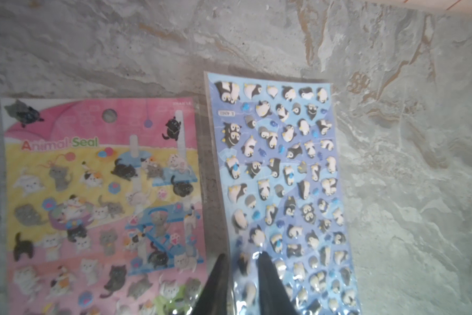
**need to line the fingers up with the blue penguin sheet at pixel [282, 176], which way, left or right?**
Right!

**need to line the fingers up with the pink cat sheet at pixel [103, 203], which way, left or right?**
Left!

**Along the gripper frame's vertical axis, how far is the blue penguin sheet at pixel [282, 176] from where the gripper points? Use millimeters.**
The up/down move of the end effector in its own frame that lines it up with the blue penguin sheet at pixel [282, 176] is 24 mm up.

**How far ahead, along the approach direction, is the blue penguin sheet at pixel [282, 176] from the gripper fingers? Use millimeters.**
The blue penguin sheet at pixel [282, 176] is 41 mm ahead.

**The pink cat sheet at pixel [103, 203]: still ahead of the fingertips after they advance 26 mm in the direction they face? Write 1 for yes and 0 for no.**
0

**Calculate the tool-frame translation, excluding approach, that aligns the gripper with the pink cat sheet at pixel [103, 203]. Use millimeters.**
The sideways and vertical offset from the gripper's axis to the pink cat sheet at pixel [103, 203] is 77 mm left and 23 mm up.

